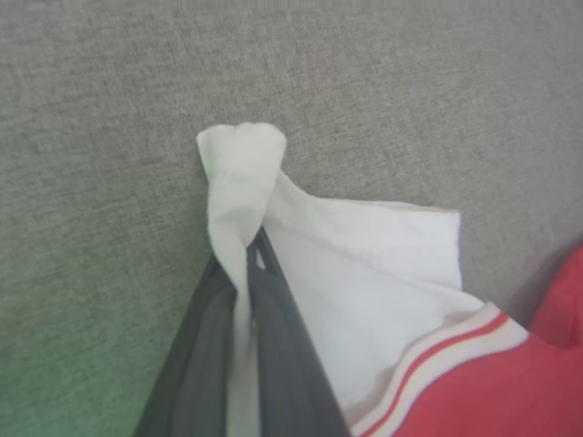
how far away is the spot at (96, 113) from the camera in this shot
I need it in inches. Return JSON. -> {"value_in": 3.5}
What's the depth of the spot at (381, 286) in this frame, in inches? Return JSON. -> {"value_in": 5.0}
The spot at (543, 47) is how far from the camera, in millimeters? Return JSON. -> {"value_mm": 189}
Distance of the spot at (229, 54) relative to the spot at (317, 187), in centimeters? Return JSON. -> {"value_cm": 5.9}
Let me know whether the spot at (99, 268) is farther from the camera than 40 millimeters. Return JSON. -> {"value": true}
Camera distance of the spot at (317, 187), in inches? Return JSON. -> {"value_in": 4.7}
